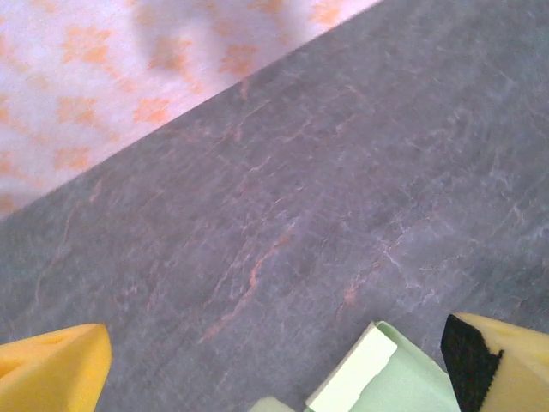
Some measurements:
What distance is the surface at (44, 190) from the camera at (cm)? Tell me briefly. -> The camera is 53.2 cm from the surface at (44, 190).
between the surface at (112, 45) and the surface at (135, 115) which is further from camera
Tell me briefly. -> the surface at (135, 115)
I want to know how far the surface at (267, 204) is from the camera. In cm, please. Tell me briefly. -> The surface at (267, 204) sits about 43.0 cm away.
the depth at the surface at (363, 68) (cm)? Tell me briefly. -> Roughly 45.5 cm.
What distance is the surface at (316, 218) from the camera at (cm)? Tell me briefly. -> Estimated at 40.7 cm.
